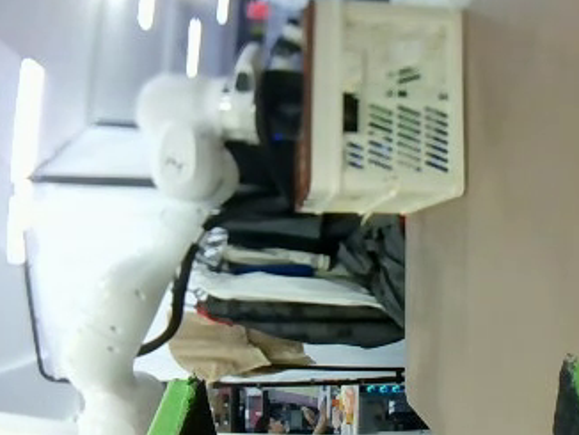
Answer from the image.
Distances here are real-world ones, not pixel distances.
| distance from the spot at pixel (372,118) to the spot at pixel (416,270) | 0.401 metres. |
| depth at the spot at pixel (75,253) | 2.504 metres. |
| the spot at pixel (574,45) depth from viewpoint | 0.483 metres. |
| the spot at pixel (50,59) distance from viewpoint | 3.392 metres. |
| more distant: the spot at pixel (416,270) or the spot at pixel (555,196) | The spot at pixel (416,270). |
